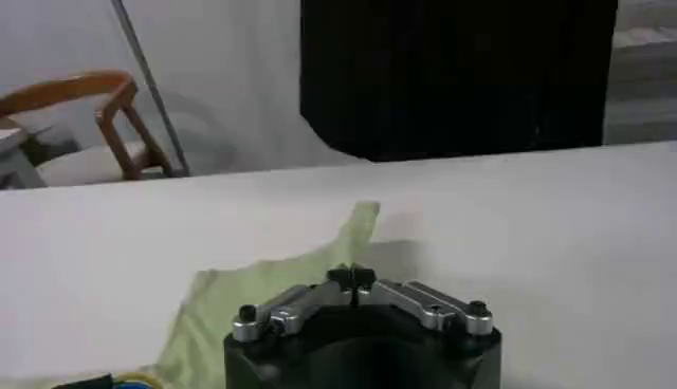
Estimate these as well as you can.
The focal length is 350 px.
Estimate the camera's range to the point at (x=156, y=91). In metres, please.
about 1.731 m

What's the distance to the point at (x=632, y=188) from the camera position? In metres, please.
about 0.307 m

depth of the point at (x=629, y=127)
In metres, please.
about 1.230 m

Which one is less deep in the scene, the point at (x=139, y=24) or the point at (x=635, y=351)?
the point at (x=635, y=351)

what is distance of the point at (x=222, y=350) to the camera
In metres, please.
about 0.232 m

Based on this photo, what's the distance between the point at (x=629, y=127) and the point at (x=632, y=188)? In metres, please.
about 1.223 m

please estimate depth for the point at (x=41, y=300)
In metres, please.
about 0.297 m

